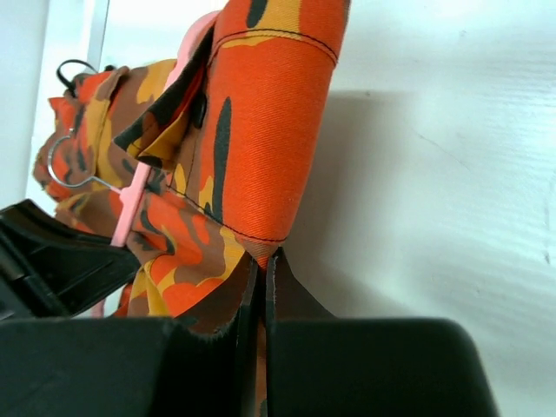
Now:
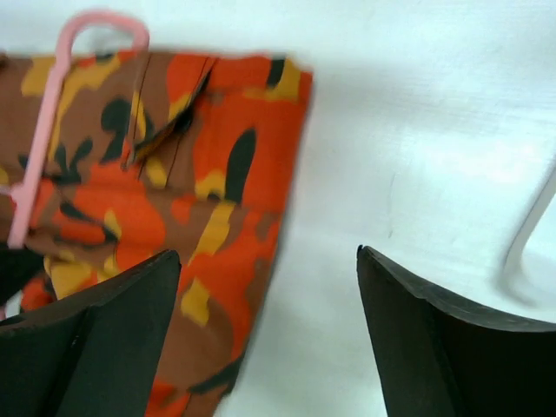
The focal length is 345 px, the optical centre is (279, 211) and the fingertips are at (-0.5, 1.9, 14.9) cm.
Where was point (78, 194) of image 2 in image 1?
[150, 202]
